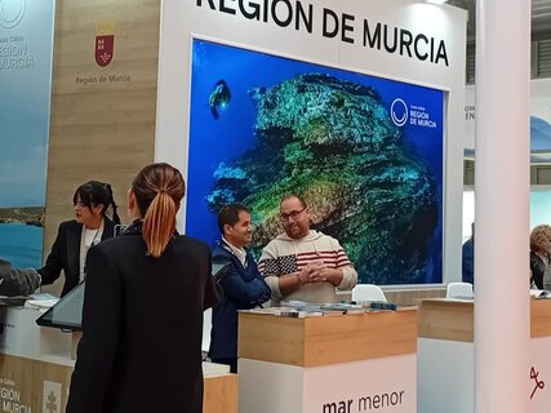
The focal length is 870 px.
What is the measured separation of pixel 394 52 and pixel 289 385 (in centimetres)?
440

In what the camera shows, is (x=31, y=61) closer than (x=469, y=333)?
No

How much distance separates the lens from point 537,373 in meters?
4.57

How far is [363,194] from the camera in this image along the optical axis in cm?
700

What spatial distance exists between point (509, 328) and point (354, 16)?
3678 mm

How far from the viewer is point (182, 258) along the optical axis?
213cm

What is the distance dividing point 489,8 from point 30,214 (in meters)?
3.43

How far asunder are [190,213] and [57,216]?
915 mm

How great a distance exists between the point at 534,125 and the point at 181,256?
8.76 m

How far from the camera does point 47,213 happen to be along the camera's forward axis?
234 inches

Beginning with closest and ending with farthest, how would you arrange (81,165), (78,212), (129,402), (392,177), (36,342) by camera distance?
1. (129,402)
2. (36,342)
3. (78,212)
4. (81,165)
5. (392,177)

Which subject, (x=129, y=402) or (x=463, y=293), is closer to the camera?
(x=129, y=402)

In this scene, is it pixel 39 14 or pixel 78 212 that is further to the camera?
pixel 39 14

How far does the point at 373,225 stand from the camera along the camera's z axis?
7.04 meters

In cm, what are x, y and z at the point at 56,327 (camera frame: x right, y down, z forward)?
(-83, 46, 329)

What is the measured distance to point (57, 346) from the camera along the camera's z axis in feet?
11.7

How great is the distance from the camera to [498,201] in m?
4.02

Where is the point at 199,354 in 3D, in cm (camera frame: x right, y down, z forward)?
(-19, 37, 215)

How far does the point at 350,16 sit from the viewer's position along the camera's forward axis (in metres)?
6.94

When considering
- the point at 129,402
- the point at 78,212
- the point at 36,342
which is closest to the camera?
the point at 129,402

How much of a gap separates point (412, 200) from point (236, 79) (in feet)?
6.84

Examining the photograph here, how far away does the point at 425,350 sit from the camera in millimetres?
4656

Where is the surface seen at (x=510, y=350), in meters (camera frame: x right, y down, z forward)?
(1.08, 0.66, 3.96)
